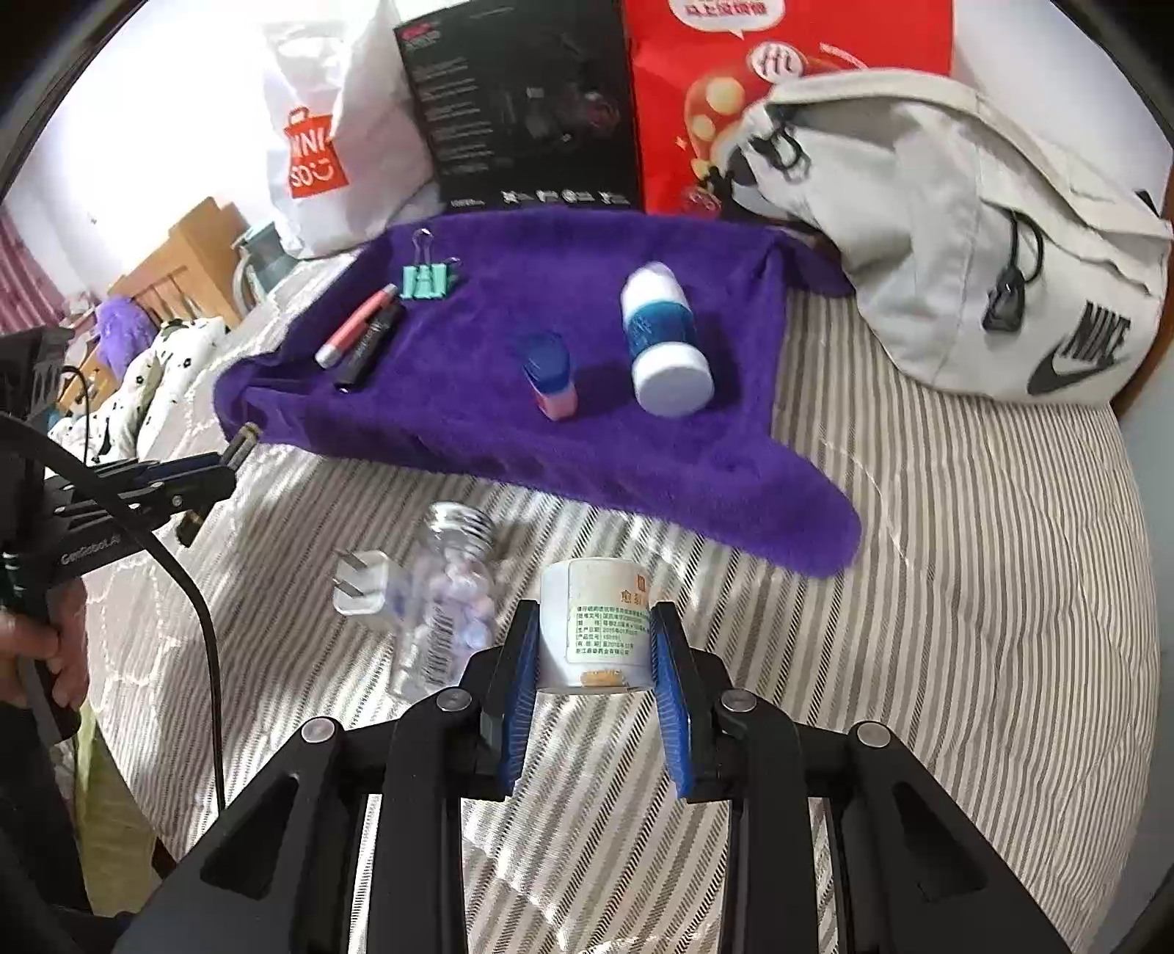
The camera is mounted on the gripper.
<question>Which side of the white pill bottle at (596, 624) needs a block so the white plug adapter can't slide sideways into it, right or left, from the camera's view?</question>
<answer>Left.</answer>
<question>Which side of the white pill bottle at (596, 624), right or left in the image, would need padding to protect it from a sideways knock against the white plug adapter?</question>
<answer>Left.</answer>
<question>In a re-render with exponential distance fog, which would show weaker contrast, the white pill bottle at (596, 624) or the white plug adapter?</question>
<answer>The white plug adapter.</answer>
<question>Suppose a depth-based mist overlay is applied to the picture. Which of the white plug adapter or the white pill bottle at (596, 624) would be hidden less by the mist?</question>
<answer>The white pill bottle.</answer>
